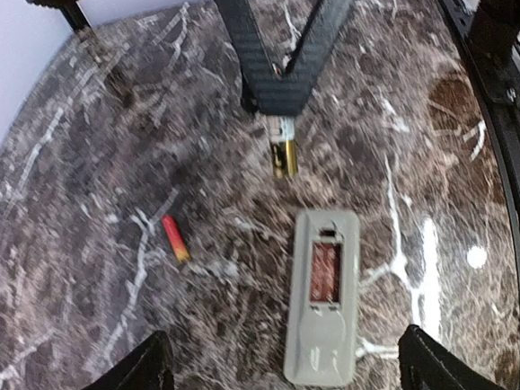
I want to know how far the small red cylindrical battery located at x=182, y=255 is from the camera.
A) 241 millimetres B) 448 millimetres C) 835 millimetres D) 129 millimetres
A) 241 millimetres
In image terms, is the small red cylindrical battery located at x=182, y=255 left of the end effector?
A) Yes B) No
A) Yes
